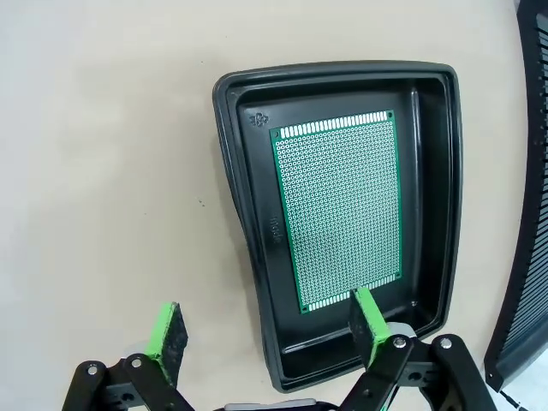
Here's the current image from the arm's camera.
<question>How far does the camera sit from the point at [420, 235]? Give it in cm.</question>
<answer>The depth of the point at [420, 235] is 19.7 cm.</answer>
<question>The point at [139, 285]: more than 20 cm from the lens or not? True or false?</question>
<answer>False.</answer>
<question>The point at [142, 372] closer than 6 cm to the lens? True or false?</question>
<answer>False.</answer>
<question>I'd like the distance from the camera to the point at [347, 86]. Give it in cm.</question>
<answer>Relative to the camera, the point at [347, 86] sits at a depth of 15.0 cm.</answer>
